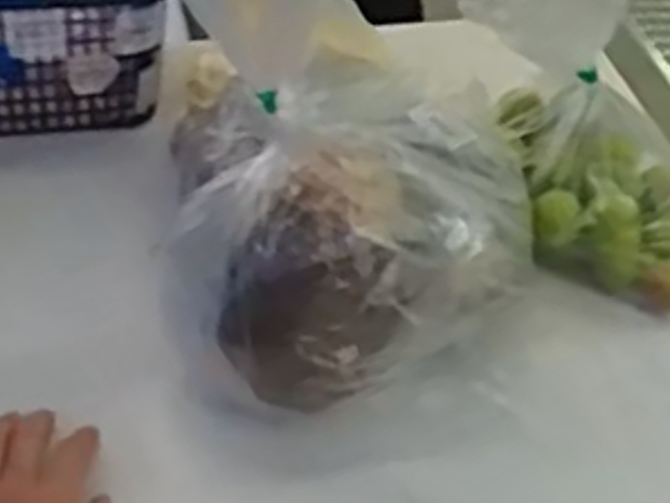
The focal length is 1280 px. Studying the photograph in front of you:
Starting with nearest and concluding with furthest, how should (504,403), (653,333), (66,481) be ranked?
1. (66,481)
2. (504,403)
3. (653,333)

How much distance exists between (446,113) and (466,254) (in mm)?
136

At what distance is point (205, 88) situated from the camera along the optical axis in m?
1.006

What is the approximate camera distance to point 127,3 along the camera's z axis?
2.946 ft

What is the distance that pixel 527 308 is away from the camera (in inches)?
32.80

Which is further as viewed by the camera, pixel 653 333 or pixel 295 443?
pixel 653 333

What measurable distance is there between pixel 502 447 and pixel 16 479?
0.907ft

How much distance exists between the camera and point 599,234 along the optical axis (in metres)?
0.848

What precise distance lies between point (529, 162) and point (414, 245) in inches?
7.53

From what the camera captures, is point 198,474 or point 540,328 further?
point 540,328

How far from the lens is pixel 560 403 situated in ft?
2.578

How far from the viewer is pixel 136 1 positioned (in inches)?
35.40

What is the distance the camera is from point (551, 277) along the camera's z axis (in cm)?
88.0

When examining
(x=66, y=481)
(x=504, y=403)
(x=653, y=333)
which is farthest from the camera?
(x=653, y=333)

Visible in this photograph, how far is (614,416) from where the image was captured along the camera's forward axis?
0.786 meters

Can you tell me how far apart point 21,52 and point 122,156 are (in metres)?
0.109

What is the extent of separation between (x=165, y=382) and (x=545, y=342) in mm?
245

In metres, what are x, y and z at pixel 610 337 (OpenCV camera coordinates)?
(0.181, 0.057, 0.848)

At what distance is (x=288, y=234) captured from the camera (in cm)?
71.7

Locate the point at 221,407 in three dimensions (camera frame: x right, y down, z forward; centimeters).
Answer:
(-6.7, 9.3, 77.3)

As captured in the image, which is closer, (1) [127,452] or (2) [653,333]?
(1) [127,452]

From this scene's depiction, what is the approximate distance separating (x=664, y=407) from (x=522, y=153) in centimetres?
20.4

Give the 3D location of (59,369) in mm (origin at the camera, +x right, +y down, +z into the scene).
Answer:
(-171, 73, 805)
